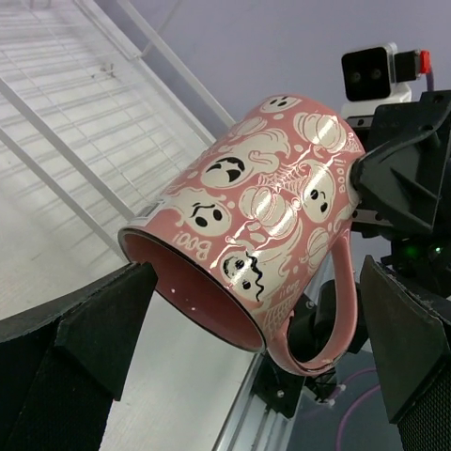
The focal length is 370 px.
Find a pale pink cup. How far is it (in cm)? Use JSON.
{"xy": [235, 237], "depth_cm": 14.6}
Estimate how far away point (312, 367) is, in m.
0.20
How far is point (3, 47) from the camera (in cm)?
46.0
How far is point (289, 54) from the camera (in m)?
0.62
